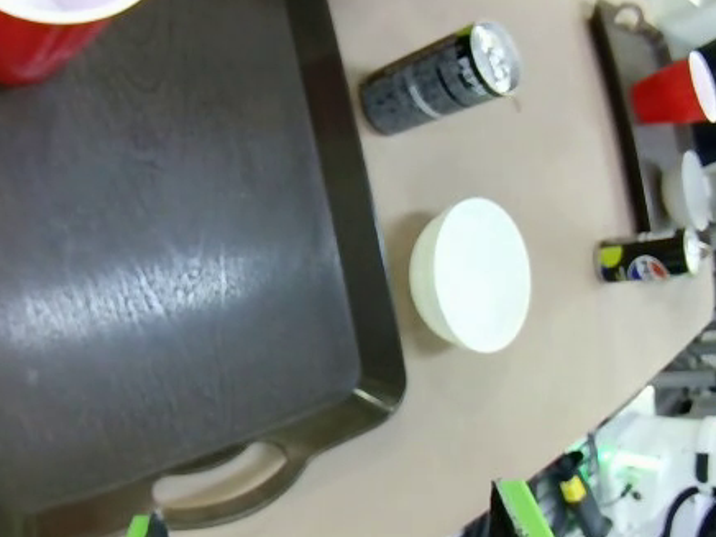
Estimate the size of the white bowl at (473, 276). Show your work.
Real size ≈ 11.1 cm
Opposite edges: (470, 197), (470, 350)
Size in pixels = 350 − 197 = 153 px
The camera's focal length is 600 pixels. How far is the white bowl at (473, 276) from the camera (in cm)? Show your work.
Depth = focal length × real size ÷ size in pixels = 600 × 11.1 ÷ 153 = 43.5 cm
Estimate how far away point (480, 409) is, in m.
0.459
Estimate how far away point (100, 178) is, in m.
0.316
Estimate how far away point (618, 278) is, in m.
0.527
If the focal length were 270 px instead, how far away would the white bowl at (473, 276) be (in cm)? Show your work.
Depth = focal length × real size ÷ size in pixels = 270 × 11.1 ÷ 153 = 19.6 cm
